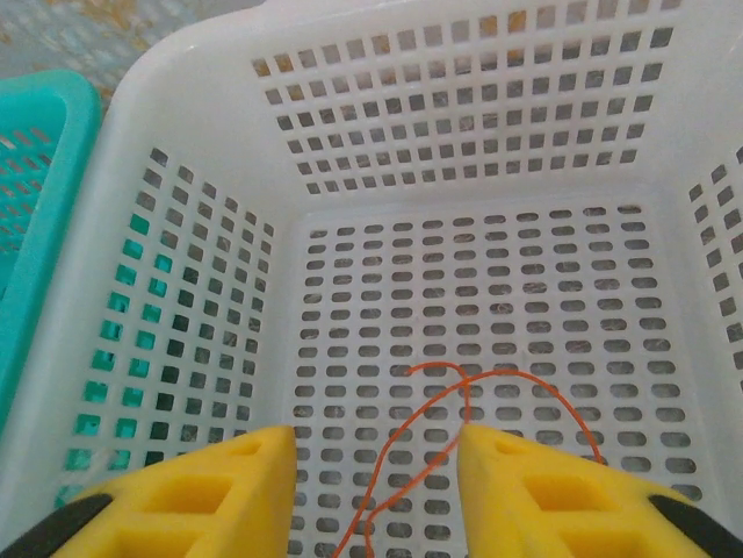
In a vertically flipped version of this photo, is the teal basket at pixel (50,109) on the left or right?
Left
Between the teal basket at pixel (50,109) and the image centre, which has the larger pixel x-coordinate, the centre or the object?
The centre
